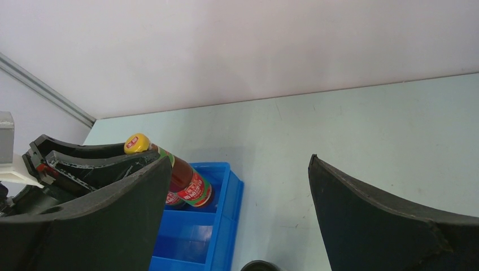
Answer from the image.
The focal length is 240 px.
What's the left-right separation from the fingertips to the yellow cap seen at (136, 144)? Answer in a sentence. Laterally, the yellow cap seen at (136, 144) lies away from the gripper tips by 13 centimetres to the left.
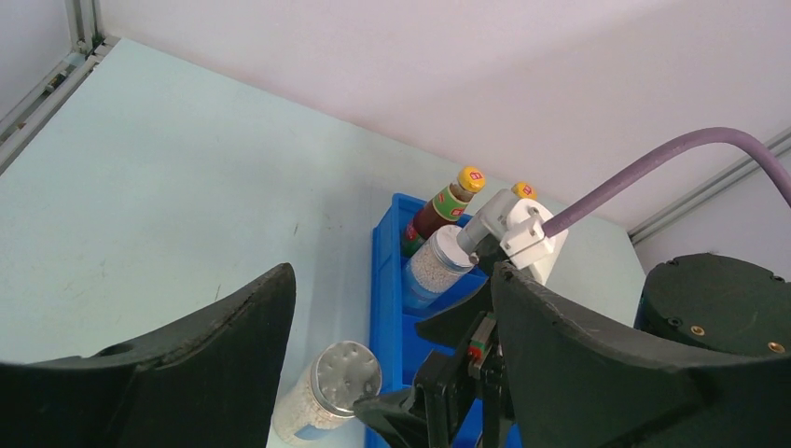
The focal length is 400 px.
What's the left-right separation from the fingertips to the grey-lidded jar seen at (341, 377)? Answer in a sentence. Laterally, the grey-lidded jar seen at (341, 377) lies away from the gripper tips by 4 centimetres to the left.
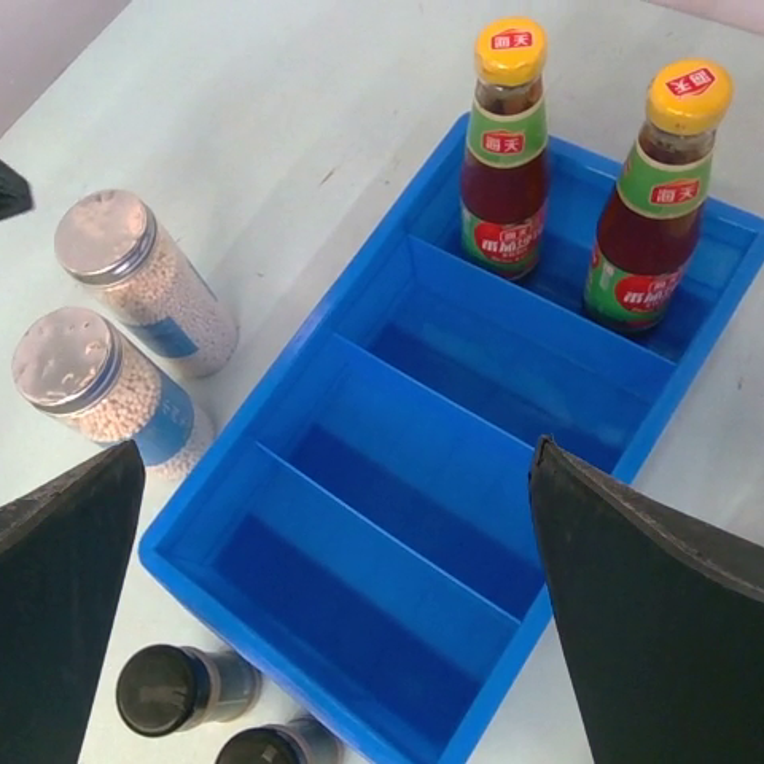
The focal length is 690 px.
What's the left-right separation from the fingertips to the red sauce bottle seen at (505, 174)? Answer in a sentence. Laterally, the red sauce bottle seen at (505, 174) lies away from the gripper tips by 9 centimetres to the right.
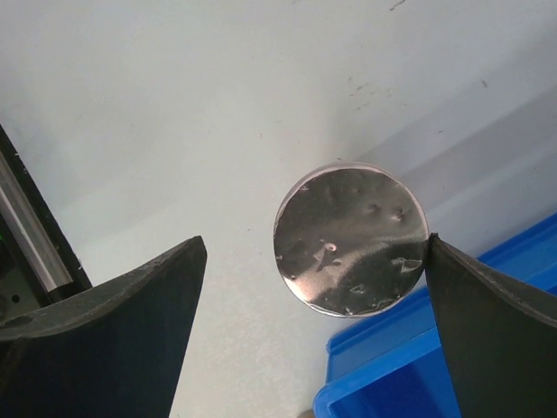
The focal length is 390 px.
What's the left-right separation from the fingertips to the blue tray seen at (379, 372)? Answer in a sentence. Laterally, the blue tray seen at (379, 372) lies away from the gripper tips by 3 centimetres to the right.
